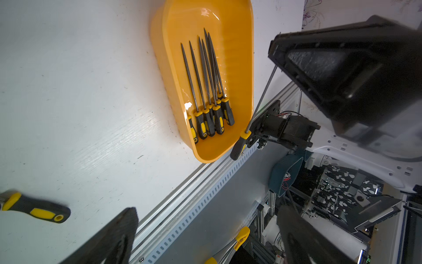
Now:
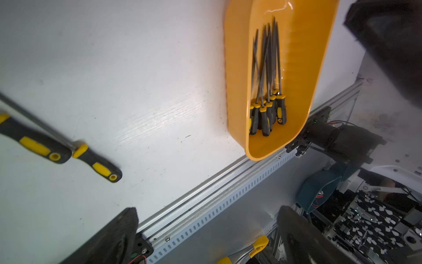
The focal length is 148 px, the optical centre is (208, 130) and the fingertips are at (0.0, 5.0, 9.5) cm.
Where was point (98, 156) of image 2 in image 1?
[37, 201]
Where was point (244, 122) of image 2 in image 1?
[187, 132]
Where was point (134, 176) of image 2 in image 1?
[86, 209]
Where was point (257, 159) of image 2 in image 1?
[211, 160]
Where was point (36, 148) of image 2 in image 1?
out of view
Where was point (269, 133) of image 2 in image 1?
[220, 135]
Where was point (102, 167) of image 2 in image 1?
[43, 210]
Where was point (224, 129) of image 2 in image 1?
[179, 141]
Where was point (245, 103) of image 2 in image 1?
[183, 116]
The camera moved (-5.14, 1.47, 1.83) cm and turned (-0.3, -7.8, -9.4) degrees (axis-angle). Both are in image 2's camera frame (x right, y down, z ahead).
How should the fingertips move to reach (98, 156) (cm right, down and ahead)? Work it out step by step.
Match in image 1: (37, 201)
Lens distortion: small
Corrected for the turn = (37, 201) rotated by (0.3, 7.8, 9.4) degrees = (71, 167)
Shift in x = 71 - 98 = -27 px
Pixels from centre = 71 - 208 = -137 px
Depth = (focal length * move right - pixels from centre * move ahead) / shift = (148 * (-5.14) - (-137) * 1.83) / (-27) = (-760.72 - (-250.71)) / (-27) = -510.01 / (-27) = 18.9 cm
Right of the camera = (x - centre x) * depth / focal length = (98 - 208) * 18.9 / 148 = -14.0 cm
Down from the camera = (y - centre y) * depth / focal length = (156 - 130) * 18.9 / 148 = 3.3 cm
From the fingertips = (right, down, depth) - fingertips = (-14.0, 3.3, 18.9) - (0.0, 5.0, 9.5) = (-14.0, -1.7, 9.4) cm
Is that point where the fingertips would close? no
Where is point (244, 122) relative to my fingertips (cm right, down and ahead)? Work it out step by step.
Match in image 1: (187, 132)
Lens distortion: small
Corrected for the turn = (187, 132) rotated by (0.3, 7.8, 9.4) degrees = (207, 129)
Shift in x = 207 - 244 = -37 px
Pixels from centre = 207 - 208 = -1 px
Depth = (focal length * move right - pixels from centre * move ahead) / shift = (148 * (-5.14) - (-1) * 1.83) / (-37) = (-760.72 - (-1.83)) / (-37) = -758.89 / (-37) = 20.5 cm
Right of the camera = (x - centre x) * depth / focal length = (244 - 208) * 20.5 / 148 = 5.0 cm
Down from the camera = (y - centre y) * depth / focal length = (122 - 130) * 20.5 / 148 = -1.1 cm
From the fingertips = (right, down, depth) - fingertips = (5.0, -1.1, 20.5) - (0.0, 5.0, 9.5) = (5.0, -6.1, 11.0) cm
Is that point where the fingertips would close? no
